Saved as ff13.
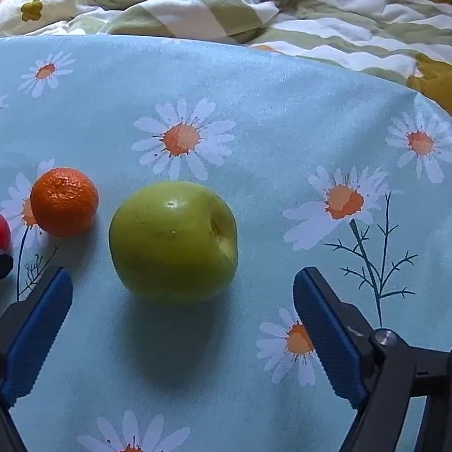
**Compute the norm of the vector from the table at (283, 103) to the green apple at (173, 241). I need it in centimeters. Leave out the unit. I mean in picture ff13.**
12.6

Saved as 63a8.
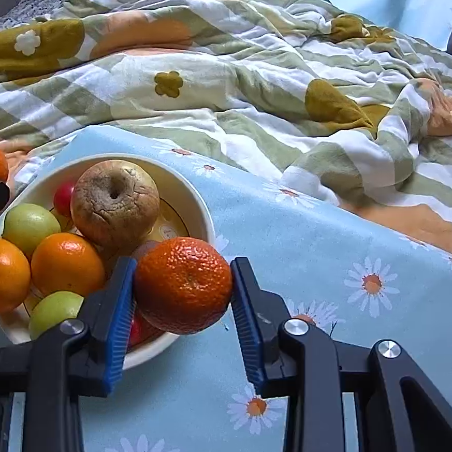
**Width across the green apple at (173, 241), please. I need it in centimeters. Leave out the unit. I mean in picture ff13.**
5.1

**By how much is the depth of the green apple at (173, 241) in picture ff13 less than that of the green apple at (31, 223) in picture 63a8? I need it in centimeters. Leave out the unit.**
13.5

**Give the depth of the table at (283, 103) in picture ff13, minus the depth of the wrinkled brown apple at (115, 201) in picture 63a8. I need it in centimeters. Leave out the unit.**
-5.0

